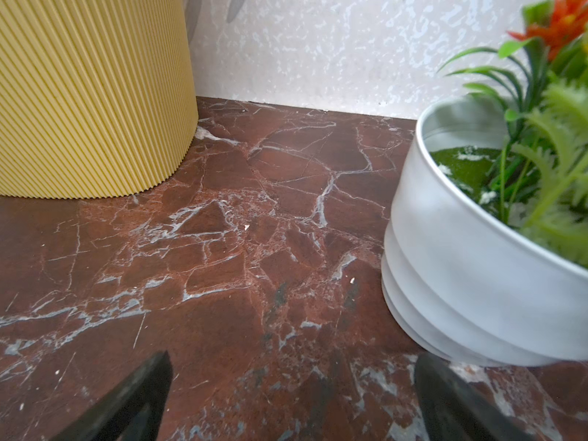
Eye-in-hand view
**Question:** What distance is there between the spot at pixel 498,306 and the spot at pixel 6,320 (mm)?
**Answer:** 281 mm

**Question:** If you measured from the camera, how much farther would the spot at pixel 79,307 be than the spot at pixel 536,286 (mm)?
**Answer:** 88 mm

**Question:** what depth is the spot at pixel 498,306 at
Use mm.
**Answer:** 97 mm

